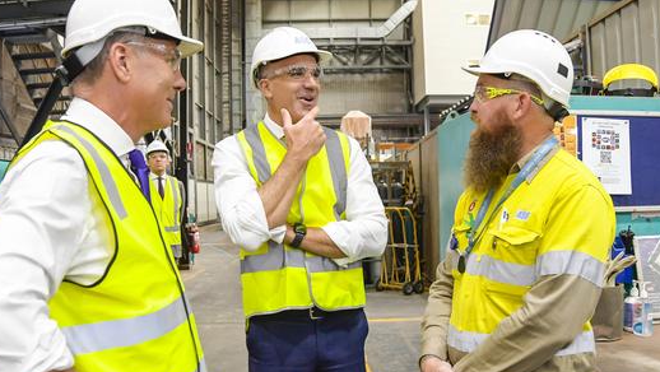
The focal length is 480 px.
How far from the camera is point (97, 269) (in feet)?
3.56

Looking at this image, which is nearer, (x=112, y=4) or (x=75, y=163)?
(x=75, y=163)

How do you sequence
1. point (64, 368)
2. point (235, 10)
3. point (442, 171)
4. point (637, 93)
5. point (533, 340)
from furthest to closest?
point (235, 10) > point (442, 171) > point (637, 93) > point (533, 340) > point (64, 368)

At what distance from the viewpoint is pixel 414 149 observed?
28.6 ft

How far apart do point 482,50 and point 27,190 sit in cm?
1792

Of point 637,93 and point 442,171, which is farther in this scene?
point 442,171

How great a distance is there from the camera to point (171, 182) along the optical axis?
7475 millimetres

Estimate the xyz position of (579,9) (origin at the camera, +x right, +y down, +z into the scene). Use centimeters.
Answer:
(337, -239, 634)

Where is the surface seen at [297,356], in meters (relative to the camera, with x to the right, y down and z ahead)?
(-0.12, 0.63, 1.78)

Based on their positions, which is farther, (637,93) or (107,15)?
(637,93)

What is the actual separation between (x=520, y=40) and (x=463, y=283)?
2.93 feet

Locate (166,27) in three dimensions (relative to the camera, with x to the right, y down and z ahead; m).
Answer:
(-0.44, -0.43, 1.32)

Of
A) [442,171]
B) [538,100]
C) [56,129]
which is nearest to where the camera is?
[56,129]

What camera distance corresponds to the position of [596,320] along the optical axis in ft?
8.00

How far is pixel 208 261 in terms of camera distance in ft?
36.8

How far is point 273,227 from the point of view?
1.73 m

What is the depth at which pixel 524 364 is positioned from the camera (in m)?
1.39

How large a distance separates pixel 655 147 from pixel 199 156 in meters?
16.9

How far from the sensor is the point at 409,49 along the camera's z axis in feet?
64.6

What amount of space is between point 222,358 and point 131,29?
411cm

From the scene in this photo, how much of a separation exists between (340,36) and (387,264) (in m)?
13.7

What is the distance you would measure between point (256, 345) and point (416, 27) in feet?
59.7

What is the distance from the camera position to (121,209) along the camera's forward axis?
45.3 inches
